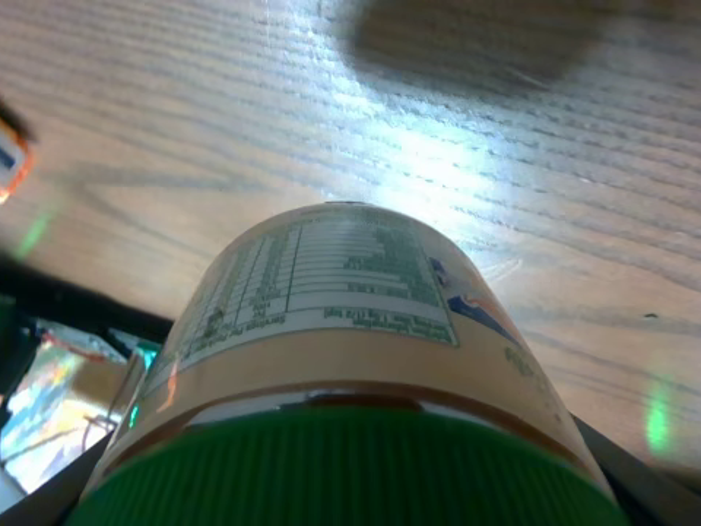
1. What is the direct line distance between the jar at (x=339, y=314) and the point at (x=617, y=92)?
7.8 cm
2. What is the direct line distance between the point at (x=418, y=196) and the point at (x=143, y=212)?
13.2 cm
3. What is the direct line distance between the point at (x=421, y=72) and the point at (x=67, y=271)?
31.5 cm
